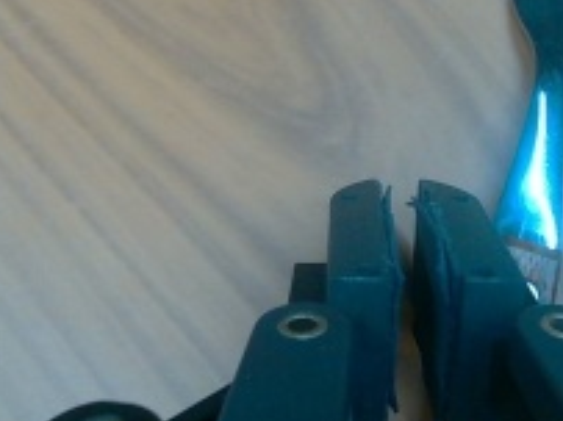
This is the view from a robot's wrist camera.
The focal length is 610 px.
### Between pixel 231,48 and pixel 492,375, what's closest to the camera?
pixel 492,375

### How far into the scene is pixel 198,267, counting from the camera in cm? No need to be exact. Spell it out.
eleven centimetres

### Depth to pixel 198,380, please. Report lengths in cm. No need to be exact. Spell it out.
eleven centimetres

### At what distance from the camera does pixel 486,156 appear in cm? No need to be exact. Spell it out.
eleven centimetres

